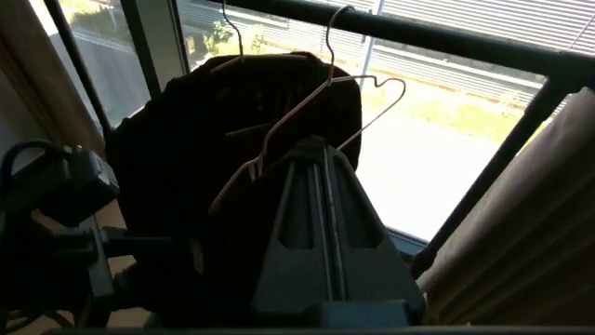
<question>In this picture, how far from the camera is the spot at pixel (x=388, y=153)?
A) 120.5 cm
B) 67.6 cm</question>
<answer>A)</answer>
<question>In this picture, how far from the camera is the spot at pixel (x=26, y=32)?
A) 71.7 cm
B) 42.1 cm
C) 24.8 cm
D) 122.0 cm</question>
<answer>D)</answer>
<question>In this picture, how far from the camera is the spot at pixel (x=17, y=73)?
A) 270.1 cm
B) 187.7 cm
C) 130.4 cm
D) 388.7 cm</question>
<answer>C)</answer>
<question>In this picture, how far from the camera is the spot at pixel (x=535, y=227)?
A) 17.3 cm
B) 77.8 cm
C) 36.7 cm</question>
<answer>B)</answer>
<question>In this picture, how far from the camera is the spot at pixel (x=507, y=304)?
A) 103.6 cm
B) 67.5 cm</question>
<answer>A)</answer>
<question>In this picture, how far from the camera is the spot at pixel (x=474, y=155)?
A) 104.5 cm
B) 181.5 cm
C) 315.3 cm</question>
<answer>A)</answer>
